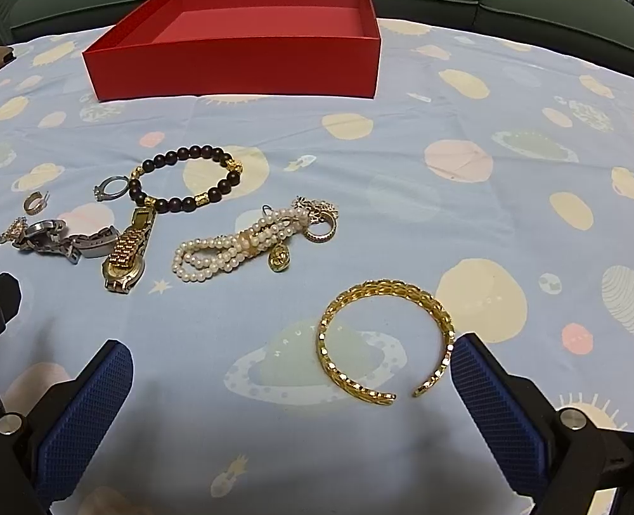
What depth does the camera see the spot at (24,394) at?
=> Roughly 13 centimetres.
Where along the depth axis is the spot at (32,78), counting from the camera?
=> Roughly 33 centimetres.
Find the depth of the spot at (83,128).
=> Roughly 26 centimetres.
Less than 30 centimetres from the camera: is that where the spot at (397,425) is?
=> Yep.
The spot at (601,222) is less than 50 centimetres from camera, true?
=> Yep.
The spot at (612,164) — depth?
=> Roughly 24 centimetres.
